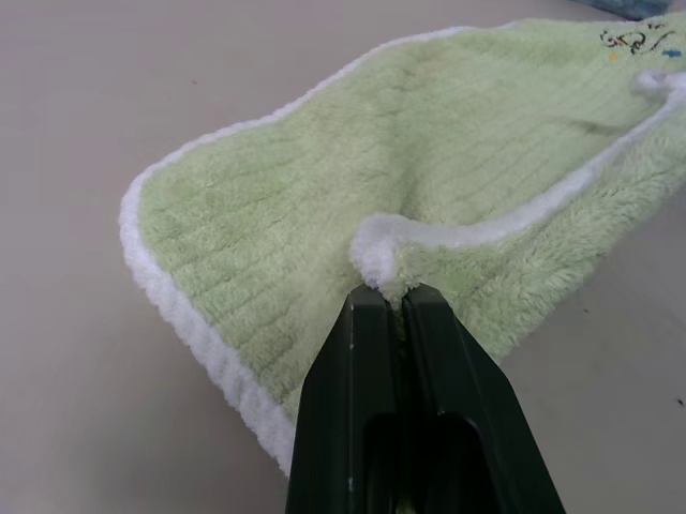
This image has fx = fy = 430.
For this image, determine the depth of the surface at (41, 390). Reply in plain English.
Estimated at 10.9 cm.

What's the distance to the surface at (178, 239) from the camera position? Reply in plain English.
10.8 cm or so.

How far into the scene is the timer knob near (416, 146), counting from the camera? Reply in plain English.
No timer knob in view, so I can't say.

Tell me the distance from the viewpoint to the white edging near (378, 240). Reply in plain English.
9.5 cm from the camera.

